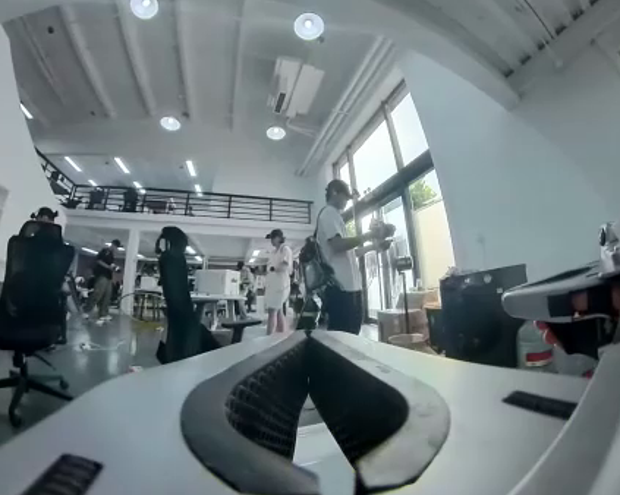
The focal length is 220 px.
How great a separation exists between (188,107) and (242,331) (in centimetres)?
680.1

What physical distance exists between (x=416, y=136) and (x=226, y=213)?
5.252 meters

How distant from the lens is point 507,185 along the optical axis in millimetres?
1805

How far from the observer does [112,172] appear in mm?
5637

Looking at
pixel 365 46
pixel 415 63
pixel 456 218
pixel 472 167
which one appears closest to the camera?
pixel 472 167

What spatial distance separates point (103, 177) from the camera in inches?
213.38

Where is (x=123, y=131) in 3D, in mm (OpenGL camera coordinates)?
(-5920, 3552, -5175)

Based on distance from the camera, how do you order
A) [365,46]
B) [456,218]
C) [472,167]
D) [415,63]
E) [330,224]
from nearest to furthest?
[330,224] < [472,167] < [456,218] < [415,63] < [365,46]

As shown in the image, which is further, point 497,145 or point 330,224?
point 497,145

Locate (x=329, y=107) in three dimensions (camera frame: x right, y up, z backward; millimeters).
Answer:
(527, 3737, -5248)

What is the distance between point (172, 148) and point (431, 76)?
6.909 metres

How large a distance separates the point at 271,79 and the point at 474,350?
6.443 meters

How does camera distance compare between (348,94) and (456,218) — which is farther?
(348,94)

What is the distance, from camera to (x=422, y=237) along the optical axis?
344.9 centimetres

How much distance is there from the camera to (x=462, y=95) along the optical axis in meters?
2.127

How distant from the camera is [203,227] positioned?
5804 mm

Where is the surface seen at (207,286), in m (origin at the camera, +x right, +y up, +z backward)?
(-1.036, -0.409, -2.139)

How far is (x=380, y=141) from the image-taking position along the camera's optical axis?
4.468 m

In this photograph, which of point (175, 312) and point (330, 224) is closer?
point (175, 312)

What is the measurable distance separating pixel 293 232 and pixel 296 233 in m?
0.104

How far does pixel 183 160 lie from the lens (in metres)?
5.890

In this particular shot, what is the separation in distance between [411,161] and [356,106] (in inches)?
85.20

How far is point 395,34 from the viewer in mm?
1063
